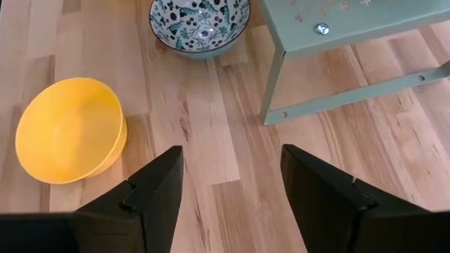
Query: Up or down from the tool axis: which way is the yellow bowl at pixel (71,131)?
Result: Down
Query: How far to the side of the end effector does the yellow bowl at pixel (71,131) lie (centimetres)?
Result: Left 18.3 cm
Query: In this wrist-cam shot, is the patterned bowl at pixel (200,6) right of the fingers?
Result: No
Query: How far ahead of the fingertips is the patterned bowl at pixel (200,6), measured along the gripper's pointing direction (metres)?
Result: ~0.290 m
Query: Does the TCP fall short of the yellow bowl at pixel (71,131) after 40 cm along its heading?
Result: No
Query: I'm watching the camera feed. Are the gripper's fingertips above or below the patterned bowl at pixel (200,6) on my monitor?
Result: Below
